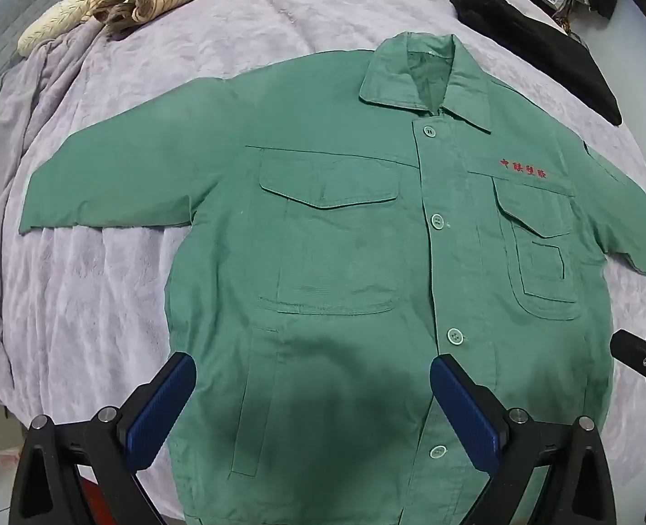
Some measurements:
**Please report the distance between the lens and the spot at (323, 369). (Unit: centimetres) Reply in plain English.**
Somewhere near 17.6 centimeters.

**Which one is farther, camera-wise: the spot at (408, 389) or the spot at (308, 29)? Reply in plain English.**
The spot at (308, 29) lies farther out.

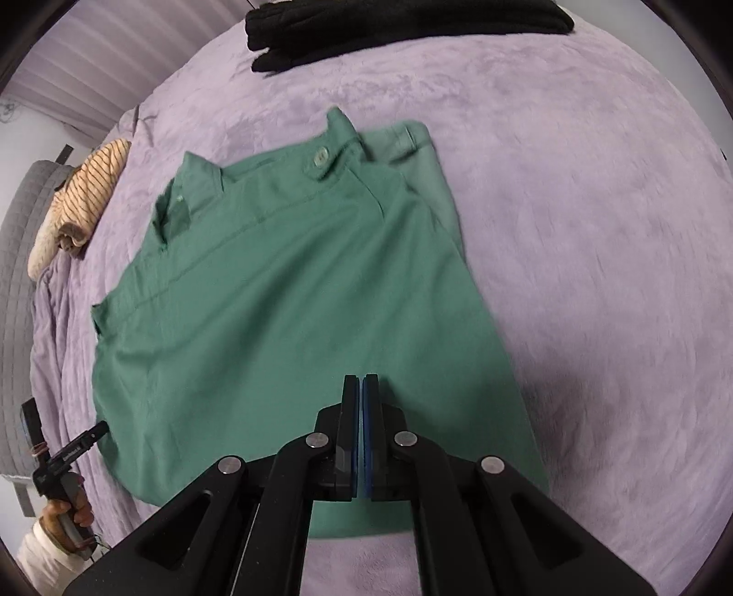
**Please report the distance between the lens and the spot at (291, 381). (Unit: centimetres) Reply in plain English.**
Somewhere near 16.1 centimeters.

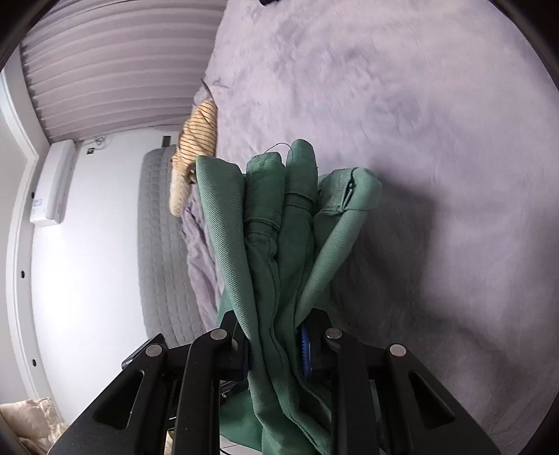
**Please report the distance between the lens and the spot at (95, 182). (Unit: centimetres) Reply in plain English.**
Somewhere near 141.6 centimeters.

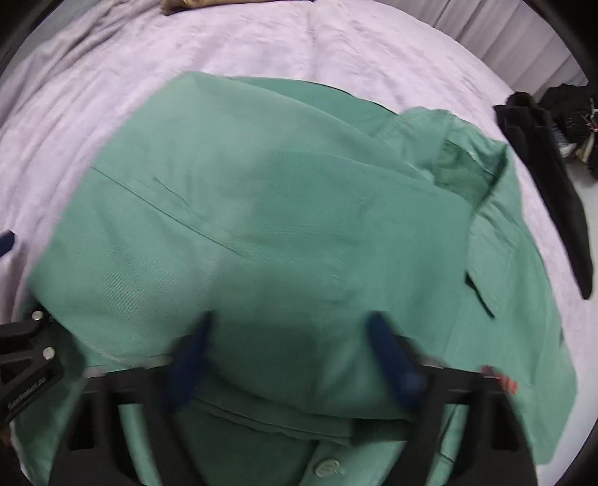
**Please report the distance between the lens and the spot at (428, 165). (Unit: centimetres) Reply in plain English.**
Somewhere near 13.5 centimeters.

